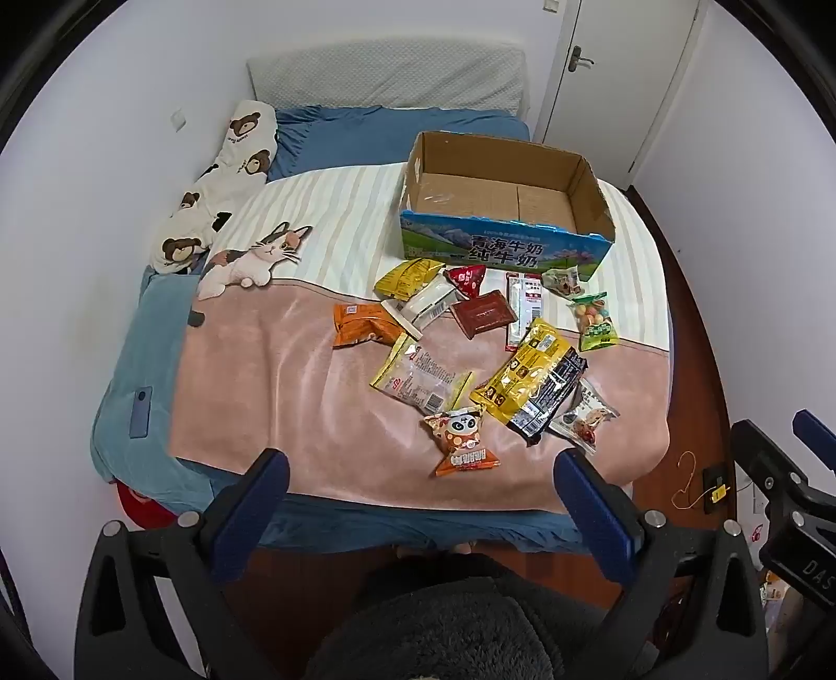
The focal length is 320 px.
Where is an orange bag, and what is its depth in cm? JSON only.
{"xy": [355, 322], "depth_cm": 56.0}
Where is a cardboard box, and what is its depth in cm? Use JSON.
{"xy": [506, 204], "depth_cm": 66.5}
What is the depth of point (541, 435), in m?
0.539
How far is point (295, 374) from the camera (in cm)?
52.5
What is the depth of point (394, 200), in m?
0.651
